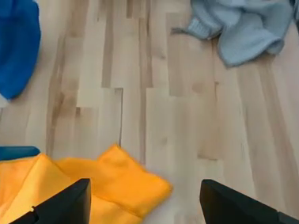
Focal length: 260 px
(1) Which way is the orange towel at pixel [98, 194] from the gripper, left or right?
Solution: left
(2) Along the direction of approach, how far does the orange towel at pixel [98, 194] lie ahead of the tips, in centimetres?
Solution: 25.0
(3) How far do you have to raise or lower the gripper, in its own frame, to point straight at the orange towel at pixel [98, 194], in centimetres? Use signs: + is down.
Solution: 15.1
